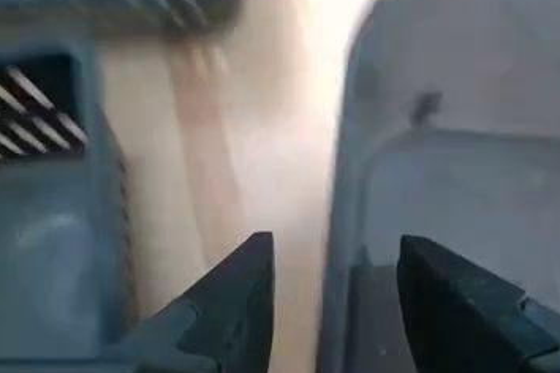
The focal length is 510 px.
Operator: Could you work out how far sideways the hand must move to line up with the grey basket at x=385, y=168? If something is missing from the image, reply "not visible".
Robot: 17 millimeters to the right
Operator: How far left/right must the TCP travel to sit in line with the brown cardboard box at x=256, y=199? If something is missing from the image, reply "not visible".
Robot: not visible
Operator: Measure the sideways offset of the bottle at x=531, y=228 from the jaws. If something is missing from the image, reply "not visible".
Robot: not visible
